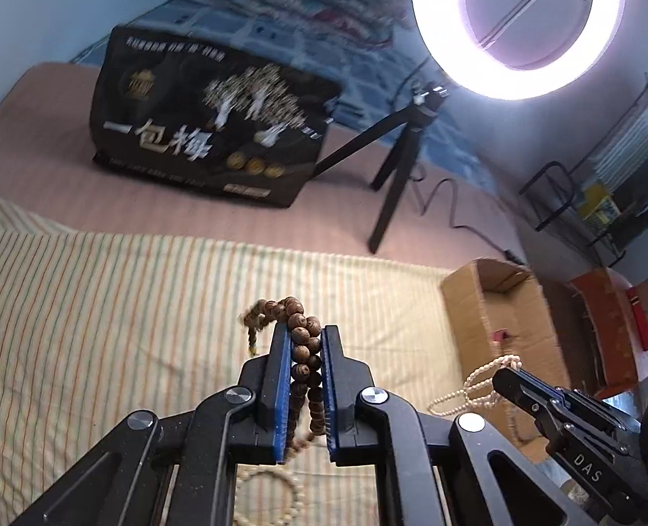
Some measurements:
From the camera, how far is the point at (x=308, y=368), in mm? 115 mm
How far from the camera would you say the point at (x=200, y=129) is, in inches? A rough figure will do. 10 in
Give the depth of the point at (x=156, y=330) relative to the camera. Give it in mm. 221 mm
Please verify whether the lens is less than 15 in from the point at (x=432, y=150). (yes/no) No
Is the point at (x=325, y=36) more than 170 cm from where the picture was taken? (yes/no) No
